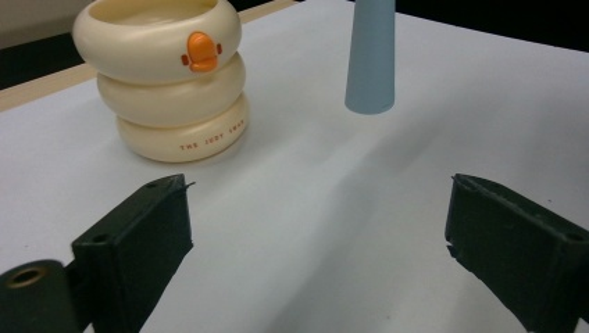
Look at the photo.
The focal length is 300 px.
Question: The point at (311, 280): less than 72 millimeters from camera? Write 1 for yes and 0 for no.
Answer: 0

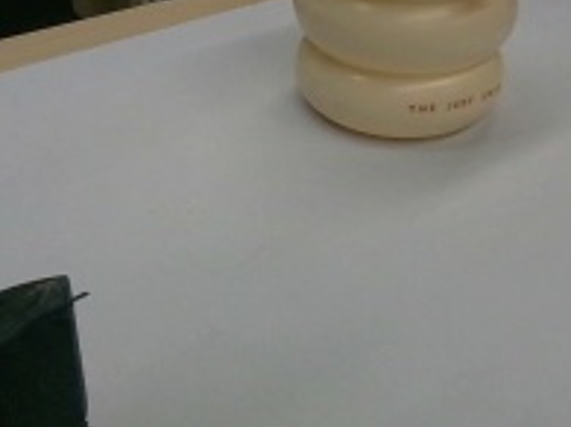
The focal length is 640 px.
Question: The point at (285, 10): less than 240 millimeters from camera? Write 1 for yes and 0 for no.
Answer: 0

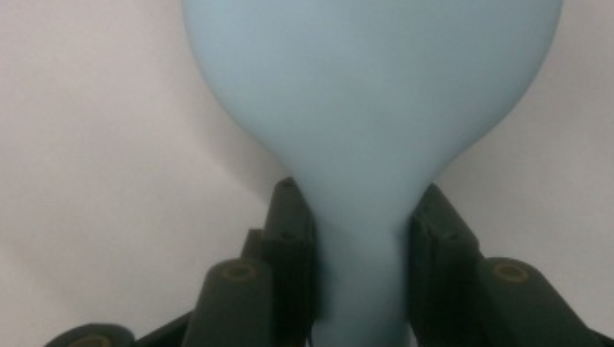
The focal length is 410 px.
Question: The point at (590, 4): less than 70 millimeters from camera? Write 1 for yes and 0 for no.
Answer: 0

